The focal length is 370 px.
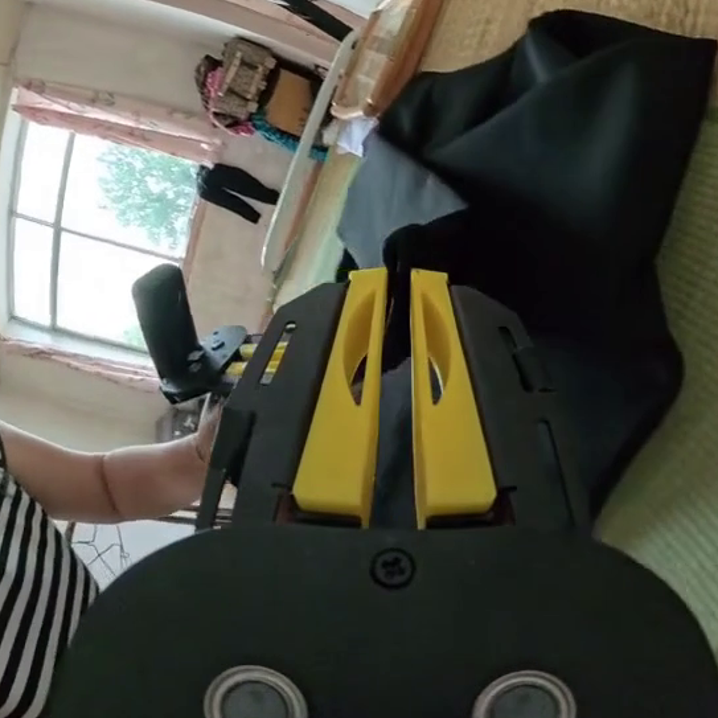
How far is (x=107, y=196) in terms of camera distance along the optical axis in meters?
3.380

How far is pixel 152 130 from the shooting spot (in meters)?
2.860

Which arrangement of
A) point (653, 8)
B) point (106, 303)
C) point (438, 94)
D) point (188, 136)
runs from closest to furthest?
point (653, 8) < point (438, 94) < point (188, 136) < point (106, 303)

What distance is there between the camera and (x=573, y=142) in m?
0.222

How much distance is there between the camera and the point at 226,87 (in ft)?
6.966

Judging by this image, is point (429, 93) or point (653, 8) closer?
point (653, 8)

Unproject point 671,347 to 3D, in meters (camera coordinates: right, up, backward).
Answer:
(0.214, -0.002, -0.202)

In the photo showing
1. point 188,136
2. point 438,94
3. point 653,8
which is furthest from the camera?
point 188,136

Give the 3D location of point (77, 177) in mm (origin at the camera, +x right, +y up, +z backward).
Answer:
(-3193, 1792, -3165)

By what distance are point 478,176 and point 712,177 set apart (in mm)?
215

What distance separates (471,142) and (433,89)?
19.0cm

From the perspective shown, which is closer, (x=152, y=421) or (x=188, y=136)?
(x=188, y=136)

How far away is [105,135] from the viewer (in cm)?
275.4

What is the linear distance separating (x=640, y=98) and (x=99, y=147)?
179.02 inches

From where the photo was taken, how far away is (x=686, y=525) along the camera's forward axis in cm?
18.5

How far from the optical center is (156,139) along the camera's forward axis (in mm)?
2901

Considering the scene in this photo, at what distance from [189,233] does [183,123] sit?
1.133 meters

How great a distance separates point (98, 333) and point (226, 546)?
5.624m

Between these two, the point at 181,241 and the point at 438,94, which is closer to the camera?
the point at 438,94

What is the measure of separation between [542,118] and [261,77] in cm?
274.8

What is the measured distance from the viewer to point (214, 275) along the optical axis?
3892 mm

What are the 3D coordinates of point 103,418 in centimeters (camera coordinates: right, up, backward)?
(-360.9, -97.8, -470.3)

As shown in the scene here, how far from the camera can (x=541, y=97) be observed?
23.4 cm
